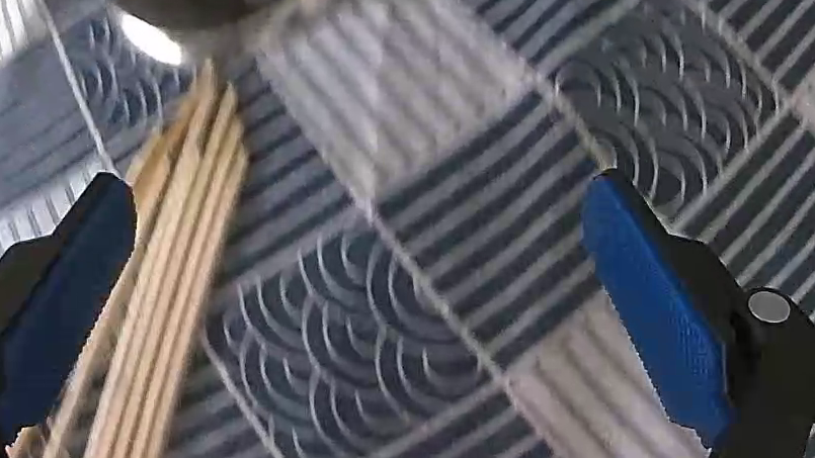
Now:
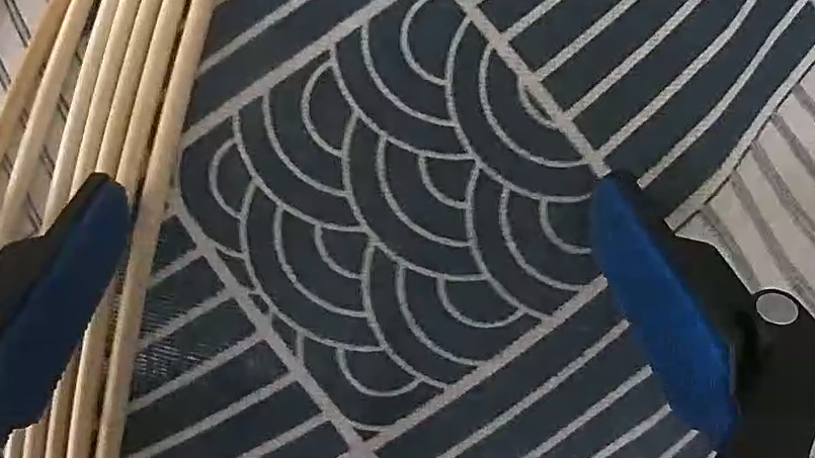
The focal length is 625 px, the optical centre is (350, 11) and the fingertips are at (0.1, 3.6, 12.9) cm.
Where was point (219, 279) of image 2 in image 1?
[224, 384]
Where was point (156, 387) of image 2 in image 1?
[179, 446]
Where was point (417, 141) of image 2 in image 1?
[347, 313]
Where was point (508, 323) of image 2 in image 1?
[399, 423]
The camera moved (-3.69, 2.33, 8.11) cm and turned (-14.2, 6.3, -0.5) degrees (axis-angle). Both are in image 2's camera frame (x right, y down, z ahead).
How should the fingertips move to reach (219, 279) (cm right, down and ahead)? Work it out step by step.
Same point in image 1: (224, 384)
Lens distortion: too large to triangulate
Estimated depth ≈ 11.7 cm
Right of the camera ≈ -2.7 cm
Down from the camera ≈ 5.5 cm
From the fingertips = (right, down, depth) − fingertips = (-2.7, 5.5, 11.7) − (0.1, 3.6, 12.9) = (-2.8, 1.9, -1.2) cm
Would closing now pinch that exact spot? maybe
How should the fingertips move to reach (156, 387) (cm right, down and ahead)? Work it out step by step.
Same point in image 1: (179, 446)
Lens distortion: too large to triangulate
Estimated depth ≈ 11.0 cm
Right of the camera ≈ -4.1 cm
Down from the camera ≈ 8.0 cm
From the fingertips = (right, down, depth) − fingertips = (-4.1, 8.0, 11.0) − (0.1, 3.6, 12.9) = (-4.2, 4.4, -1.9) cm
Would closing now pinch that exact spot? no
